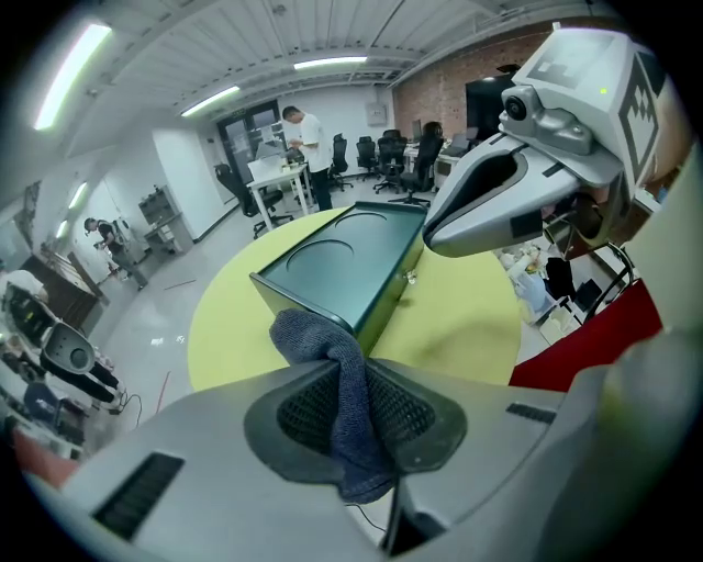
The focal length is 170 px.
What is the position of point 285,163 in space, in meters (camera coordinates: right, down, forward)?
(-0.781, -1.399, 1.712)

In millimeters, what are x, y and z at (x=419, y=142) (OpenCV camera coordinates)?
(1401, -2764, 2681)

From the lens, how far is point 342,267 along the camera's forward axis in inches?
7.02

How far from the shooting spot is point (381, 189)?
3.360 m

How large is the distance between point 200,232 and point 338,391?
13.812ft

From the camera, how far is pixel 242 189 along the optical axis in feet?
5.974

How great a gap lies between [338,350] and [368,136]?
18.520ft

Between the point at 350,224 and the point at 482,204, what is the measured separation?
0.628 feet

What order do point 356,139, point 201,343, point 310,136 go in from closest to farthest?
point 201,343 → point 310,136 → point 356,139

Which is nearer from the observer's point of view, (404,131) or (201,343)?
(201,343)

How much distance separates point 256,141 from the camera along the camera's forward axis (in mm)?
3761

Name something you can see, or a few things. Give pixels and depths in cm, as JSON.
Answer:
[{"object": "dark blue cloth", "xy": [354, 397], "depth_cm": 8.7}]

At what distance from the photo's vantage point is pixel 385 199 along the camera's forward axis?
2.834m

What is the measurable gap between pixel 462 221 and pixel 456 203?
0.022 metres

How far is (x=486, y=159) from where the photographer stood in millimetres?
91

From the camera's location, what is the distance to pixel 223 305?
263 millimetres

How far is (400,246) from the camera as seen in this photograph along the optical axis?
0.196 m

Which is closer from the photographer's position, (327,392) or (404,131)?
(327,392)
